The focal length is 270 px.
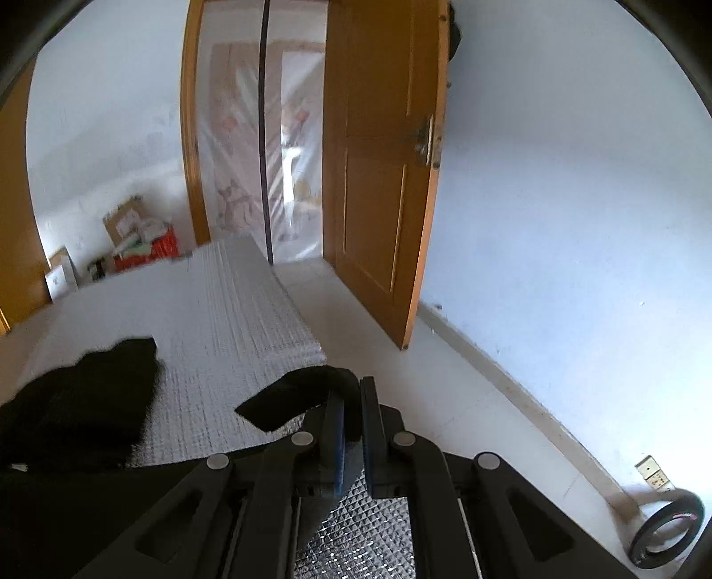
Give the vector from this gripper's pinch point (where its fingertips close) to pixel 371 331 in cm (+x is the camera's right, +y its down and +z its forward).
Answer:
(8.8, 5.7, 122.4)

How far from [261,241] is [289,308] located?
5.096 feet

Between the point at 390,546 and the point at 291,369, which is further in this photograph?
the point at 291,369

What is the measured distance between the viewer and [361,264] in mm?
1420

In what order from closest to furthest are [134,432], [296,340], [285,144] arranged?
1. [134,432]
2. [296,340]
3. [285,144]

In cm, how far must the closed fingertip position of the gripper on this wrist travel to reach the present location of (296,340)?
17.0

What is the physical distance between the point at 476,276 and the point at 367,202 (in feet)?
1.981

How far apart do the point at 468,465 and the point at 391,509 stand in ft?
0.408

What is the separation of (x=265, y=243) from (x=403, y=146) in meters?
1.191

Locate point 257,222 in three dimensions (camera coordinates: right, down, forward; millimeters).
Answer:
(-620, -582, 1627)

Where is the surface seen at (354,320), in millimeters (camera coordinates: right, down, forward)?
(5, 42, 1422)

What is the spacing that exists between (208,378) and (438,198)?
117.5 cm

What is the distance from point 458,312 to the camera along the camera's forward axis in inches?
48.37

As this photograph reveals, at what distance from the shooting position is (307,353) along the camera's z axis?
273mm

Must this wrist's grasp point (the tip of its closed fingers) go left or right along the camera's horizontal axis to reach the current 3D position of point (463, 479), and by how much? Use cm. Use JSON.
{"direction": "right", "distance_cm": 3.0}

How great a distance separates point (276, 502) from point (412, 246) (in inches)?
40.05

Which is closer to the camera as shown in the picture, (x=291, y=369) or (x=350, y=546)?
(x=350, y=546)

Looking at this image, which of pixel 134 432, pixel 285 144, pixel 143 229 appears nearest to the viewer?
pixel 134 432

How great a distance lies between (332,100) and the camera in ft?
4.041

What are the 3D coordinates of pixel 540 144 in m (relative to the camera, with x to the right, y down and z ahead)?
(0.622, -0.561, 0.615)

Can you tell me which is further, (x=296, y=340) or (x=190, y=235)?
(x=190, y=235)

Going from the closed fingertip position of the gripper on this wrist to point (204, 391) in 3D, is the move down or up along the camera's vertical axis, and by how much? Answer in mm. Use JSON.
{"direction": "down", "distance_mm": 39}

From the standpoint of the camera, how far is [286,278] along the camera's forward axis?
1748 mm

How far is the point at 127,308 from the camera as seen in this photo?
324 mm

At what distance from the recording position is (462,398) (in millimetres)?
1033

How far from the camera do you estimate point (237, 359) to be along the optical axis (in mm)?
261

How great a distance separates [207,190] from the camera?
4.265ft
